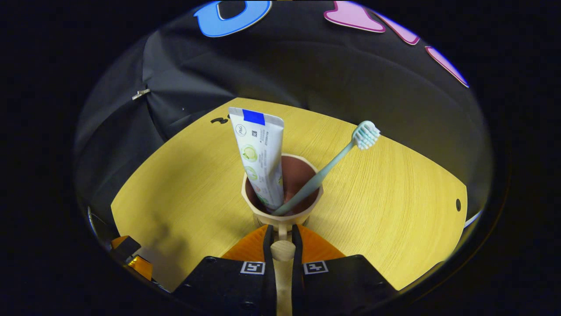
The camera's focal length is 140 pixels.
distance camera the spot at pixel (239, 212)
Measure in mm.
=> 205 mm
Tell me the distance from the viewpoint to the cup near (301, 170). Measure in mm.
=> 152 mm
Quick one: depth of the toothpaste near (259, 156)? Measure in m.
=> 0.102 m
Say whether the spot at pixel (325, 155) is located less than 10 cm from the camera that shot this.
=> No
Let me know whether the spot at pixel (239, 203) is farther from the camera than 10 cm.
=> Yes
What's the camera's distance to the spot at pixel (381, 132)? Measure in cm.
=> 33.2 cm
